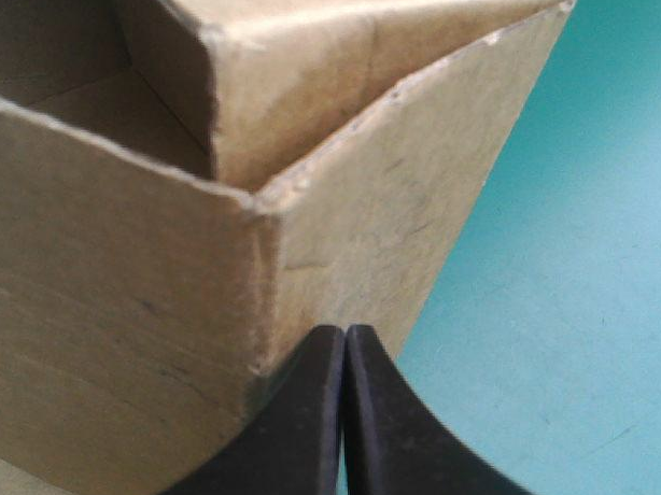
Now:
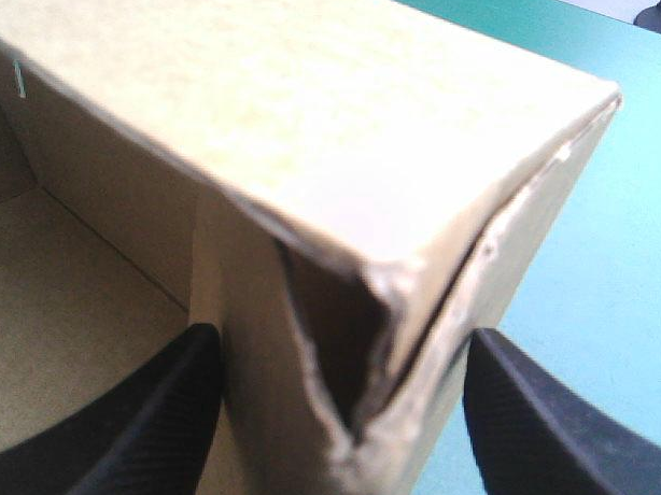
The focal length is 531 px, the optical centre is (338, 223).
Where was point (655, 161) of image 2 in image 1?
out of view
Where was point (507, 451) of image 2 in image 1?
on the gripper
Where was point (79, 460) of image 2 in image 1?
on the gripper
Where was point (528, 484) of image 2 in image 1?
on the gripper
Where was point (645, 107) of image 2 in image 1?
out of view
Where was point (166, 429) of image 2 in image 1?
on the gripper
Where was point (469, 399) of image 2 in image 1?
on the gripper
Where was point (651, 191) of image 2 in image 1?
out of view
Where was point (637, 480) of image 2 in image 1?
on the gripper
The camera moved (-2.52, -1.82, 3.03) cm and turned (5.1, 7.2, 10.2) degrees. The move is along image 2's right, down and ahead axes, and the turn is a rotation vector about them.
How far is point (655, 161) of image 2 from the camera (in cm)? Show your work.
In image 1: out of view, so can't triangulate
Estimated depth ≈ 35.8 cm
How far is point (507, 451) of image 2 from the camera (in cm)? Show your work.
In image 1: it moves with the camera, so can't triangulate
Estimated depth ≈ 9.7 cm
